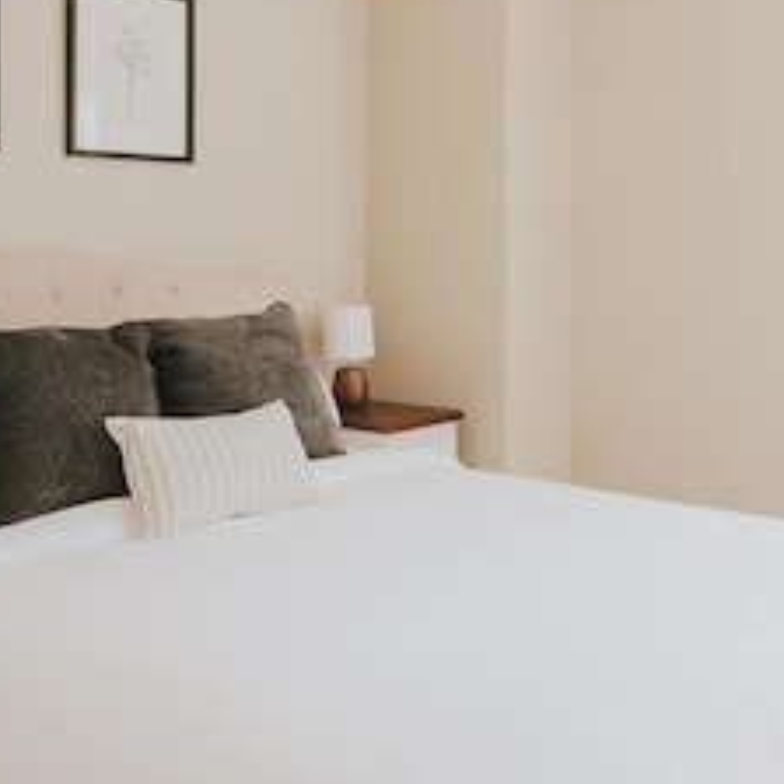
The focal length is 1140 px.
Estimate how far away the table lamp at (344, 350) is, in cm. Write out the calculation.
Edge pixels: (347, 303), (350, 410)
Actual size ≈ 37.9 cm
Size in the image = sqrt((350 - 347)^2 + (410 - 303)^2) = 107 px
Depth = focal length * actual size / size in the image = 1140 * 37.9 / 107 = 403.8 cm
